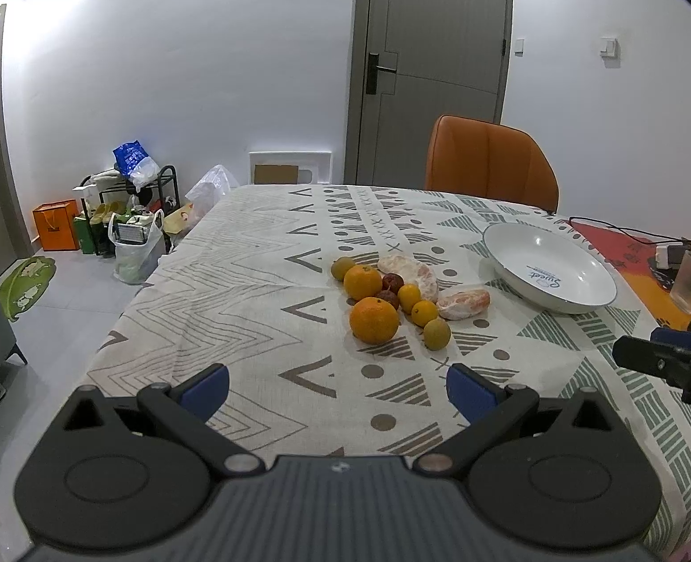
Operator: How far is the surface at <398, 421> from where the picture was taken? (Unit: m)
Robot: 0.221 m.
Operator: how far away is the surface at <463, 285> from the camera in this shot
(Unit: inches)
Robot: 14.7 in.
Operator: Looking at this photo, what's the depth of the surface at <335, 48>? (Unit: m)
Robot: 1.413 m.
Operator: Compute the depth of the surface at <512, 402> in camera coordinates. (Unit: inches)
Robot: 3.2 in.
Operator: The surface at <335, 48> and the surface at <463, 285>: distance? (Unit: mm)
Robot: 1612 mm.
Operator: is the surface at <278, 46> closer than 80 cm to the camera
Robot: No.
